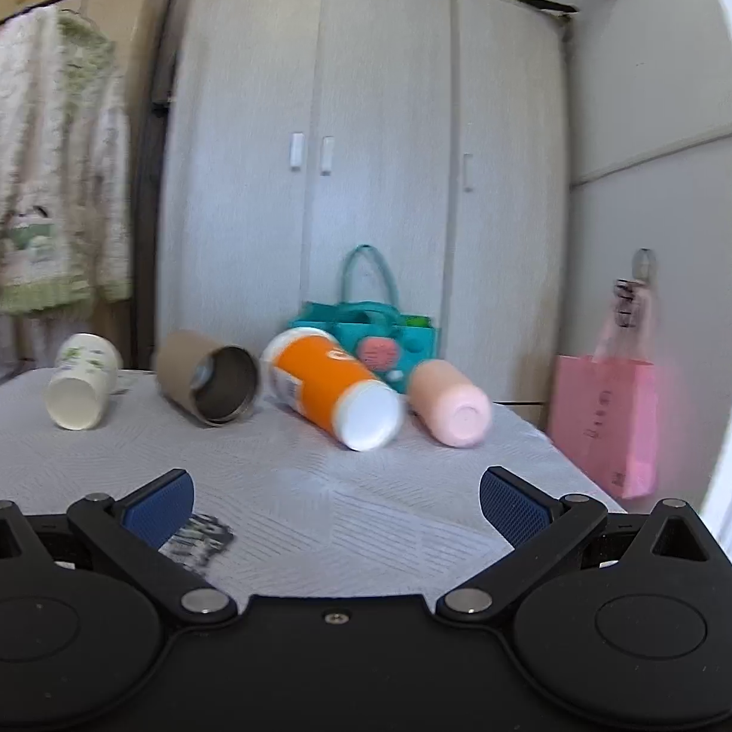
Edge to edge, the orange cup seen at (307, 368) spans 6.5 centimeters.
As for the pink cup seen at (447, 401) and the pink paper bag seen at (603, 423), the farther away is the pink paper bag.
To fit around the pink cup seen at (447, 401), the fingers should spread 5.4 centimeters.
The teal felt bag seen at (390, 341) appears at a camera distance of 83.4 centimeters.
